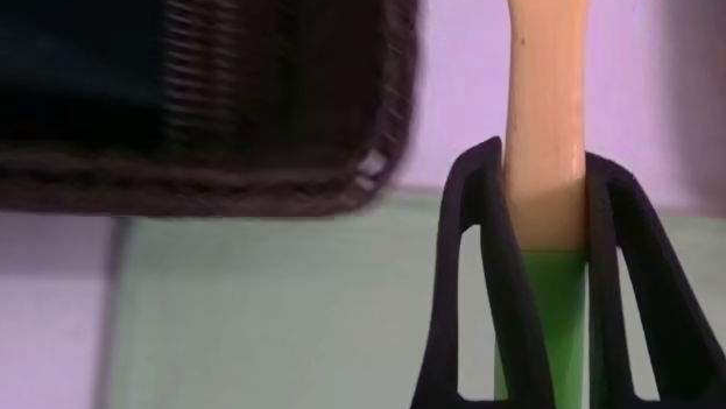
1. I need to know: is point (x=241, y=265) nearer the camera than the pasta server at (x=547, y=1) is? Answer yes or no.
No
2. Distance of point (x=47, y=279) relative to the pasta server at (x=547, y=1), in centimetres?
26.3
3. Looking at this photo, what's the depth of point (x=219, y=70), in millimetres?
343
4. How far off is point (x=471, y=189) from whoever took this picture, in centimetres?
11.6
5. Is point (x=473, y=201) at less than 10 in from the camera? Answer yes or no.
Yes
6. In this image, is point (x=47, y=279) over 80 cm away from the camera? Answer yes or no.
No
